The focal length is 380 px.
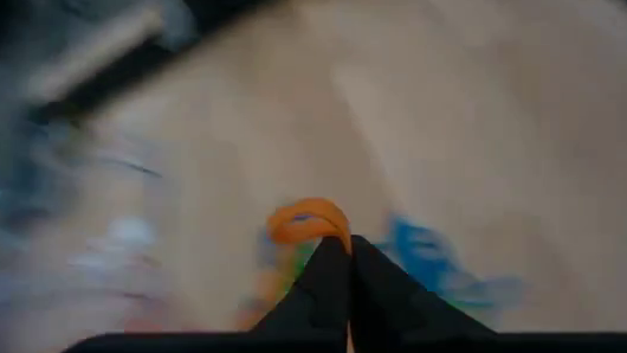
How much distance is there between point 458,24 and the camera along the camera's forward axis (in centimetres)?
38.6

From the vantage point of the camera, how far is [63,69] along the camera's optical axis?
66.3 cm

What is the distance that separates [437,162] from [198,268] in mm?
251

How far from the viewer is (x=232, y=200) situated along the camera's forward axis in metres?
0.403

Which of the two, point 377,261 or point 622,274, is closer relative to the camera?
point 377,261

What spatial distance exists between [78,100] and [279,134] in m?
0.368

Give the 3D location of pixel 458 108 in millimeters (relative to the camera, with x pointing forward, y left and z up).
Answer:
(345, -131, 61)

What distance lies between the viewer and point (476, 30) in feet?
1.229

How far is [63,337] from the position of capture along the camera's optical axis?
415 millimetres

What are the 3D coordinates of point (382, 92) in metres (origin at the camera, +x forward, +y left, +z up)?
(0.386, -0.069, 0.084)

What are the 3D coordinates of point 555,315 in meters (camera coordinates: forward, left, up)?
(0.249, -0.161, -0.092)

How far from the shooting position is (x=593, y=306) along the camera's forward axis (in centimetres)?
24.3

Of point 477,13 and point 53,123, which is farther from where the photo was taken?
point 53,123

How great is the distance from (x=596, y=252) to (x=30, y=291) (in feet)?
1.941

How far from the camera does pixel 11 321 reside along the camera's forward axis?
1.497ft

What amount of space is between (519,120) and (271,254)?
24.5 centimetres

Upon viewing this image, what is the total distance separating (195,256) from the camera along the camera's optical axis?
1.280ft

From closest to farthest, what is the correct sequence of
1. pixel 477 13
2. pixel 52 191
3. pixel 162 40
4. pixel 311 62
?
pixel 477 13 < pixel 311 62 < pixel 52 191 < pixel 162 40

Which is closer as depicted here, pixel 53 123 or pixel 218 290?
pixel 218 290

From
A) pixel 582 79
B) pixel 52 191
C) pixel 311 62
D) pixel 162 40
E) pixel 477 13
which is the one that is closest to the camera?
pixel 582 79

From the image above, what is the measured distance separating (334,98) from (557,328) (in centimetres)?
28.1

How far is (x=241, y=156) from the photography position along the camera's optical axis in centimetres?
42.6

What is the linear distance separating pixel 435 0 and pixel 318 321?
43.1 cm
